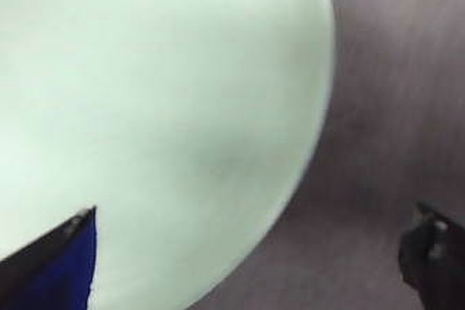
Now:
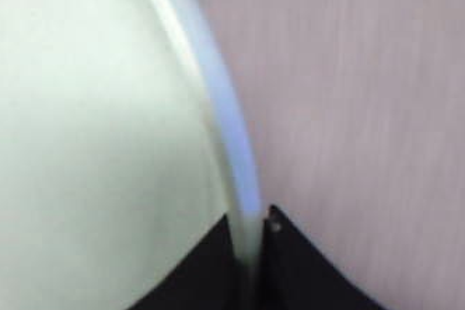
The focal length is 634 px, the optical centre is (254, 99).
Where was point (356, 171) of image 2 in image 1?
out of view
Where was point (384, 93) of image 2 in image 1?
out of view
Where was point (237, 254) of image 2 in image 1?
on the gripper
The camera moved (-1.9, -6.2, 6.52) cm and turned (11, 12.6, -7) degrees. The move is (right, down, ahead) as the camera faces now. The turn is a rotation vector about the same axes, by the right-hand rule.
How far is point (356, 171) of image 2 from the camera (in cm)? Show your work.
Match in image 1: out of view, so can't triangulate
Depth by eye ≈ 29.0 cm
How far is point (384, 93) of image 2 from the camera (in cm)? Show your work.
Match in image 1: out of view, so can't triangulate
Depth by eye ≈ 30.1 cm
